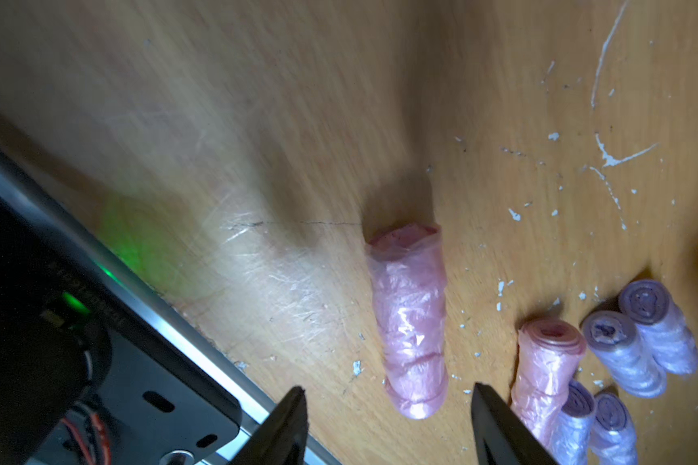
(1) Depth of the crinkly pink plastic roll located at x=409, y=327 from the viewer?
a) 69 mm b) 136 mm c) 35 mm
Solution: b)
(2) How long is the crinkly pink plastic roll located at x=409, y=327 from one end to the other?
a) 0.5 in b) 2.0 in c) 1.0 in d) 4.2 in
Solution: d)
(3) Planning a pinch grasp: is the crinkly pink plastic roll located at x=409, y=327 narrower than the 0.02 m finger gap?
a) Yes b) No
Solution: b)
